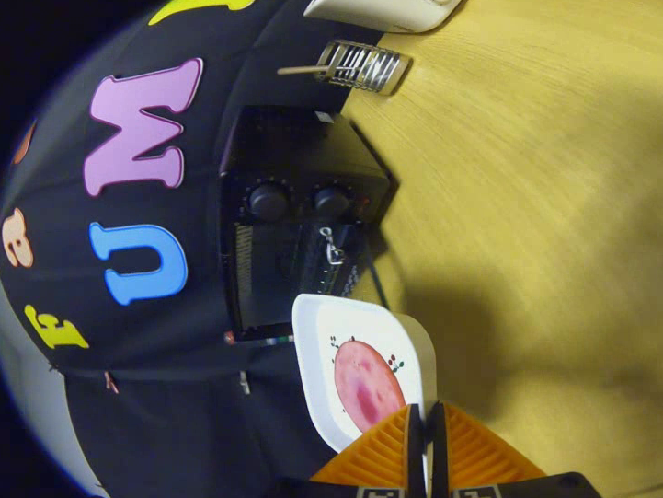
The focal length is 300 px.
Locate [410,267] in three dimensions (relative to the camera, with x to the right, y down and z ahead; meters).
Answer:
(0.079, 0.021, 0.289)

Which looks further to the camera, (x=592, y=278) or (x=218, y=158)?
(x=218, y=158)

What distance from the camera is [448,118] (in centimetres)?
23.4

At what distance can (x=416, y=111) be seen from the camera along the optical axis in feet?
0.892

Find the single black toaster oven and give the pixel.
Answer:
(293, 219)

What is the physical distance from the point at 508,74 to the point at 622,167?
13.4cm

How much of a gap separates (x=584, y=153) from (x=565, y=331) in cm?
14.7

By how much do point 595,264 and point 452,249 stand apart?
12.5cm

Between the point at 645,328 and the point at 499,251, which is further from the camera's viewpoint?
the point at 499,251

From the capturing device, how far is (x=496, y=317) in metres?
0.202

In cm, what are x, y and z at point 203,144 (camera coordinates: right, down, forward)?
(-31.5, -27.2, 59.0)

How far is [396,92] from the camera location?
307 millimetres

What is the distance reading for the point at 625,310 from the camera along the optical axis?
0.354 feet

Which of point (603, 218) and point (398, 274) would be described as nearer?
point (603, 218)

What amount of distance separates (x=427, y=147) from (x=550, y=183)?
131 millimetres

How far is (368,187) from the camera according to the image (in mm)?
306

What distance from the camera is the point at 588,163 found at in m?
0.132

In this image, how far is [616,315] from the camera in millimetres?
114
